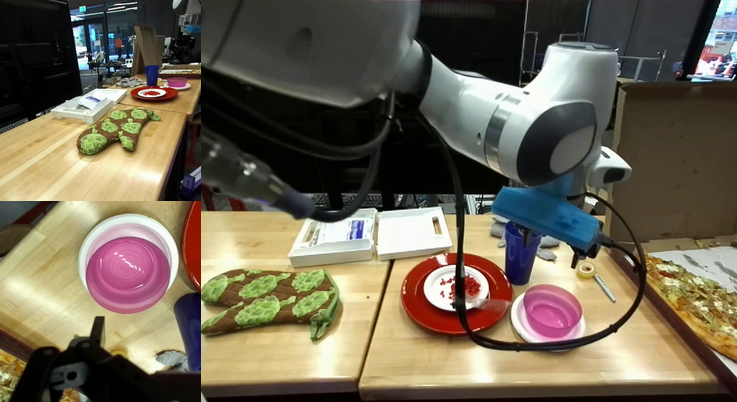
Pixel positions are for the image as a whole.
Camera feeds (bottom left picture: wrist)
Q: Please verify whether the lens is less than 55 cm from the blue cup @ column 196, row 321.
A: yep
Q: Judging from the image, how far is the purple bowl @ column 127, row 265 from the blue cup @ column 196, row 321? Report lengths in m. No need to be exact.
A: about 0.13 m
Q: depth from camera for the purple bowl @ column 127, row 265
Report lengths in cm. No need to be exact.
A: about 32 cm
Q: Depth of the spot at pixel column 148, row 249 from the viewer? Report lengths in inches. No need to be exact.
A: about 12 in
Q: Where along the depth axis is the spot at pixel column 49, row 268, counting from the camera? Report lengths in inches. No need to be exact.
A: about 14 in
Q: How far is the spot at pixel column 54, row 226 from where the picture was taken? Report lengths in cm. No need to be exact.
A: about 31 cm
